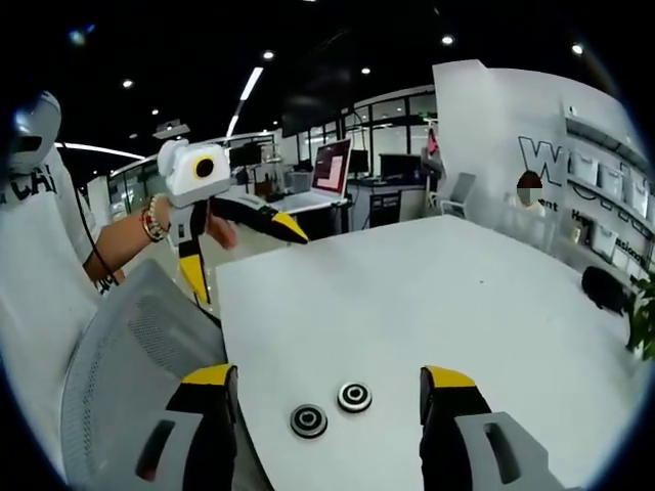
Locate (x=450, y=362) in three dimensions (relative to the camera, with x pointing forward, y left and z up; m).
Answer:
(0.275, -0.189, -0.156)

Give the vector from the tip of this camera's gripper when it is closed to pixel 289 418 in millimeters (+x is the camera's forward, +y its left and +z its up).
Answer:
(91, 54, -132)

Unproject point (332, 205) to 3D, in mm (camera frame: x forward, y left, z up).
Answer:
(764, -9, 208)

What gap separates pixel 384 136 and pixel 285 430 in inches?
165.88

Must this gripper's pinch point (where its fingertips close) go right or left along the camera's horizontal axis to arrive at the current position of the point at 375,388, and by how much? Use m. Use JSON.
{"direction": "right", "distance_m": 0.058}

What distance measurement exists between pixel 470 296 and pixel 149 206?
62.7 centimetres

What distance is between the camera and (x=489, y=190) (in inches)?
63.38

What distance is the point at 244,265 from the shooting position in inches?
23.50

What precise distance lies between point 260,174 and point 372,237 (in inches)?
150.91

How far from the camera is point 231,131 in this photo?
4.12 meters

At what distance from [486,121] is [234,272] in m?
2.53

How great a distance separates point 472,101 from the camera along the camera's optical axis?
4.757 feet

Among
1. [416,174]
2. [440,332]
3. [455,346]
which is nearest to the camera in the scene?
[455,346]

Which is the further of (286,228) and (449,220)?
(449,220)

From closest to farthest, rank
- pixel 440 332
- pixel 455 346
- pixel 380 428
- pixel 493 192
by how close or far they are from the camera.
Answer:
pixel 380 428 < pixel 455 346 < pixel 440 332 < pixel 493 192

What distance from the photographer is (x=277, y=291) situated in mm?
474

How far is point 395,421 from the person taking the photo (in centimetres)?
20.5

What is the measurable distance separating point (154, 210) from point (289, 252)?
1.514 ft

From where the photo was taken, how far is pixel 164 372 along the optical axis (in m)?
0.19

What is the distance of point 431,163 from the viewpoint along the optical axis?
6.865 feet

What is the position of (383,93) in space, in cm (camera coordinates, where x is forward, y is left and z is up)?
(271.3, -89.1, 281.1)

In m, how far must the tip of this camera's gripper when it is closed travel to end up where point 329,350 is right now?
0.21

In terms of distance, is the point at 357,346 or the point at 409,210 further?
the point at 409,210

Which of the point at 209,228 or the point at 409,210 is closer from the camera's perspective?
the point at 209,228

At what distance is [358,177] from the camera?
2721 millimetres

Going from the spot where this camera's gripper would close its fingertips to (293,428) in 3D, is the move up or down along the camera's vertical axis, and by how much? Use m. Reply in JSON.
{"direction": "down", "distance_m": 0.129}

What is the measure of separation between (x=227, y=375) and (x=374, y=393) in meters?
0.23
